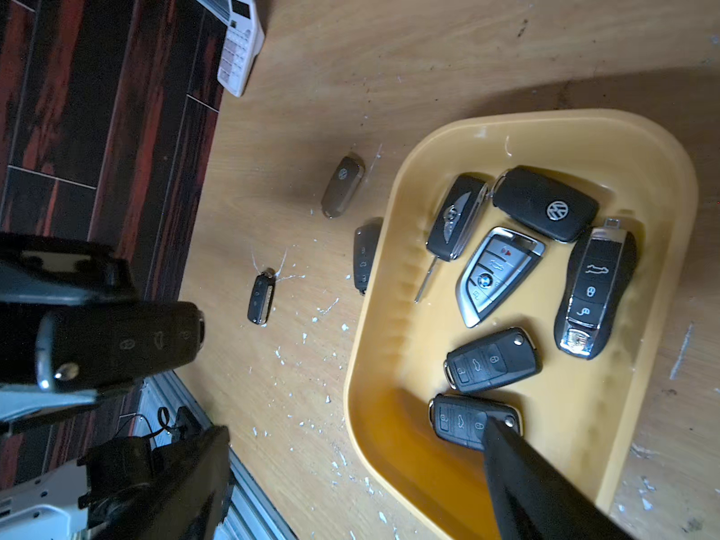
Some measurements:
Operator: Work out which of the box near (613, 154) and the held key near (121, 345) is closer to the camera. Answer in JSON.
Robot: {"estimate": "held key"}
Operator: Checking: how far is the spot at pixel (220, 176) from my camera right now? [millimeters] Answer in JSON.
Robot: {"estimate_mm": 578}
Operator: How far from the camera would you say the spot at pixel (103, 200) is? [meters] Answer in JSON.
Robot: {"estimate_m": 0.565}
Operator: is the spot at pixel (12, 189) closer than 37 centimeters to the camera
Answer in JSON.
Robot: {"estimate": false}
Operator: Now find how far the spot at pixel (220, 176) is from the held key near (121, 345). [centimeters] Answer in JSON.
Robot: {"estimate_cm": 52.7}
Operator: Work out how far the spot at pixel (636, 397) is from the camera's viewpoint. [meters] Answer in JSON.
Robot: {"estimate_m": 0.142}
